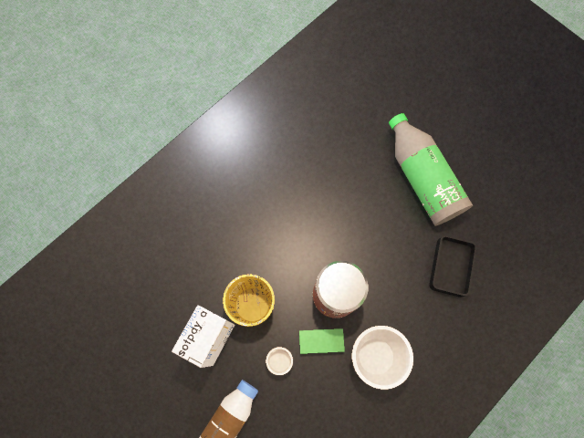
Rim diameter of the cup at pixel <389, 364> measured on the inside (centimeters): 7.9
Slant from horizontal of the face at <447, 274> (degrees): 0
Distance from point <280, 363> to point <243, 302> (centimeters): 11.3
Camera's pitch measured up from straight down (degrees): 16
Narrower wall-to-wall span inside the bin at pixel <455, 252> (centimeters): 5.4
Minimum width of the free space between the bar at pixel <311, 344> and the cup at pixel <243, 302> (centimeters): 5.4
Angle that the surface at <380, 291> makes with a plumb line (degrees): 90
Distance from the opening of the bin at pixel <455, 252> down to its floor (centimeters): 1.8
